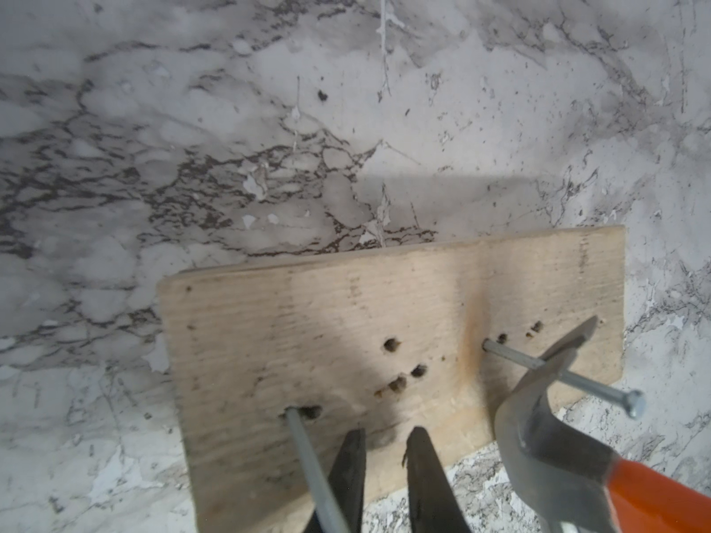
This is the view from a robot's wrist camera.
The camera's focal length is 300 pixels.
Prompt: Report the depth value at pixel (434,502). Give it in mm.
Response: 64 mm, roughly.

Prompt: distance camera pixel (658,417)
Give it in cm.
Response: 24.0 cm or so.

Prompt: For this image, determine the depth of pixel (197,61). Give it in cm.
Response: 10.8 cm or so.

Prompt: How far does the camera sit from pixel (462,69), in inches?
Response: 5.7 in, roughly.

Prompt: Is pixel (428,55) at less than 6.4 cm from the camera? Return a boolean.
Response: False

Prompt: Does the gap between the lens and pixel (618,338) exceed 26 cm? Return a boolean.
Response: False

